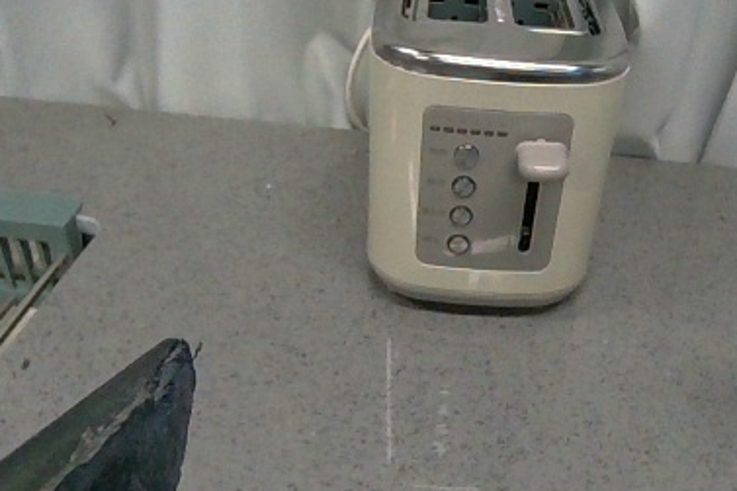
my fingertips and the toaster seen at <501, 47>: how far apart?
About 34.5cm.
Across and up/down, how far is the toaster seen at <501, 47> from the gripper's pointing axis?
Right: 2.5cm, down: 6.3cm.
